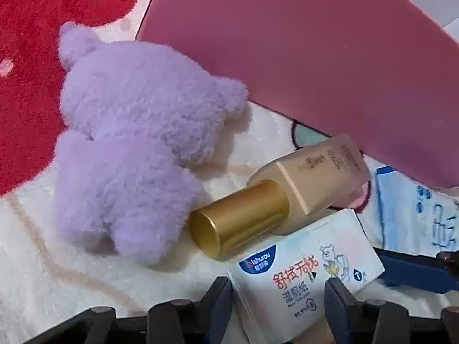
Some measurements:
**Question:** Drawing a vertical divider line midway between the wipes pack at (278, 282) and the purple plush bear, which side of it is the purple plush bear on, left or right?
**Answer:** Left

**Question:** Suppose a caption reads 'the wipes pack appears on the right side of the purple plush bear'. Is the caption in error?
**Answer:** No

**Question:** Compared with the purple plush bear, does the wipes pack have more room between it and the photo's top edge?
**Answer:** Yes

